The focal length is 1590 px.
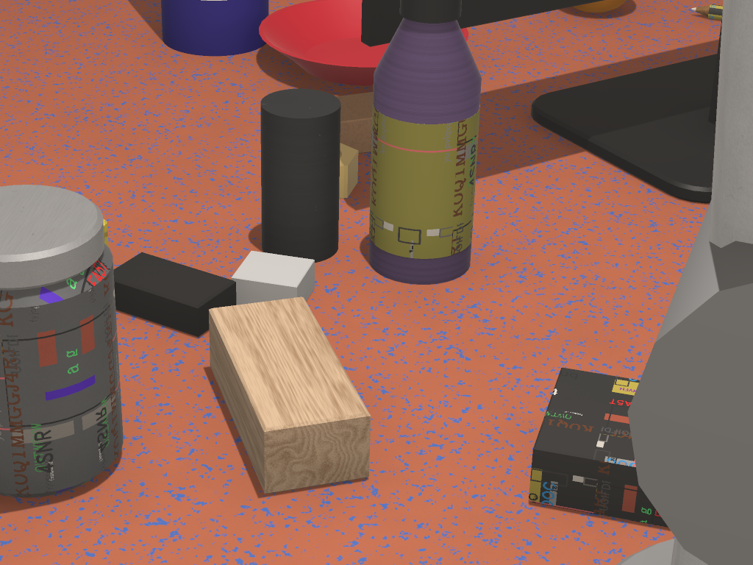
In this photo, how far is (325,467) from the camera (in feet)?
2.145

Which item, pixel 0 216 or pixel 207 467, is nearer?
pixel 0 216

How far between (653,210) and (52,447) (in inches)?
16.10

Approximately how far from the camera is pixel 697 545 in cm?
44.8

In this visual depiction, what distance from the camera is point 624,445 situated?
0.642 meters

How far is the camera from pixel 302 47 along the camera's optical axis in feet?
3.633

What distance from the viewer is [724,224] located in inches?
17.36

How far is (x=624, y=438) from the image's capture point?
647mm

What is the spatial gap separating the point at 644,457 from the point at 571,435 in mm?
207

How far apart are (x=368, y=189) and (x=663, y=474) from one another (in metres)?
0.495

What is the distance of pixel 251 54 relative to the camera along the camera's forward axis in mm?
1110

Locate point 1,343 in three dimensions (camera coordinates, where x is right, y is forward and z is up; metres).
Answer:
(-0.143, 0.605, -0.023)

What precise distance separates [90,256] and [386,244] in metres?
0.231

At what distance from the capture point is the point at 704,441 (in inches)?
17.03

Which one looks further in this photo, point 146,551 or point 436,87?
point 436,87

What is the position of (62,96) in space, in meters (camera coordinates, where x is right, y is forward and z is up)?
(-0.204, 1.031, 0.120)

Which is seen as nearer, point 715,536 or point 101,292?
point 715,536

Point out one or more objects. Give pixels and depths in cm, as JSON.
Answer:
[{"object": "block", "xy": [273, 278], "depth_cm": 78.2}, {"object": "bottle", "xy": [424, 148], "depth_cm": 78.0}]
